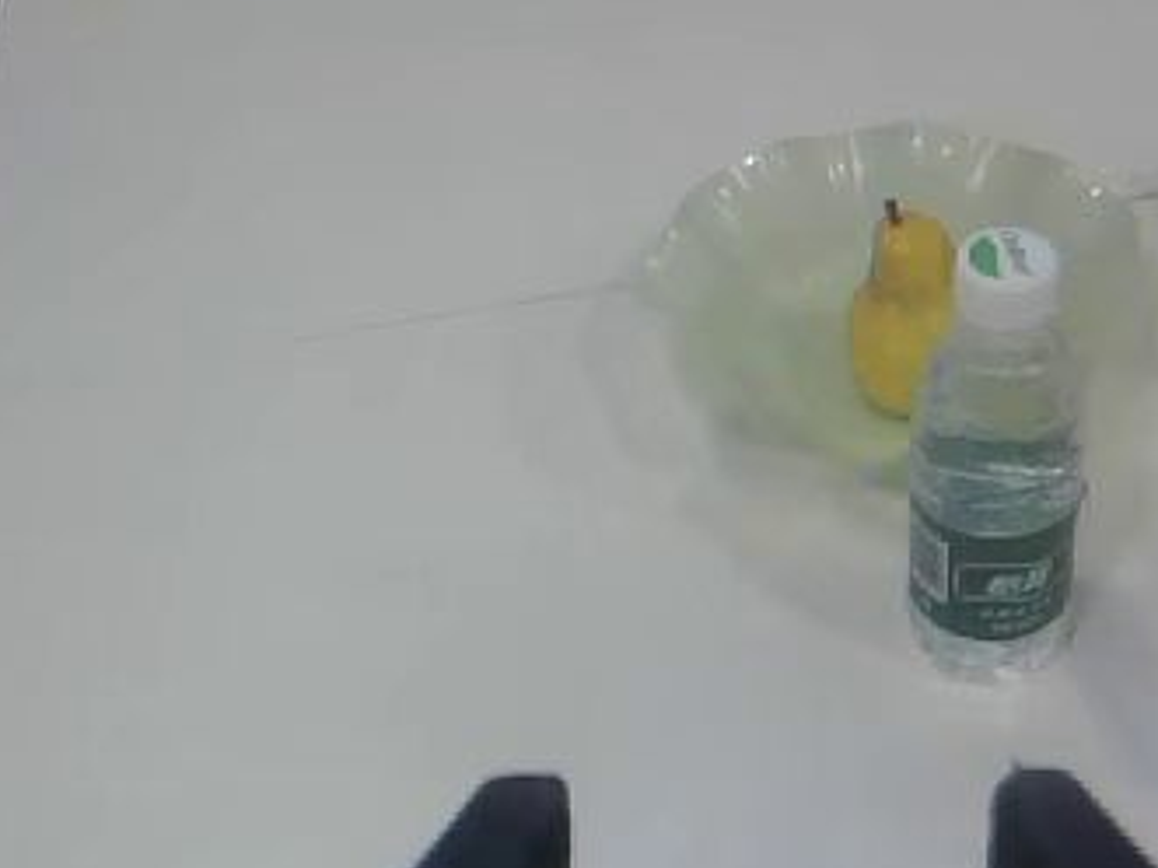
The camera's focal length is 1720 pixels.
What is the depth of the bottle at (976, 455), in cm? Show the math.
True size: about 5.3 cm
Endpoints: (914, 455), (1079, 455)
Apparent size = 1079 - 914 = 165 px
Depth = focal length * true size / apparent size = 1720 * 5.3 / 165 = 55.2 cm
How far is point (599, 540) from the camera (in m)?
0.690
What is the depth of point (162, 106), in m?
0.944
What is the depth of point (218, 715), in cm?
63.7
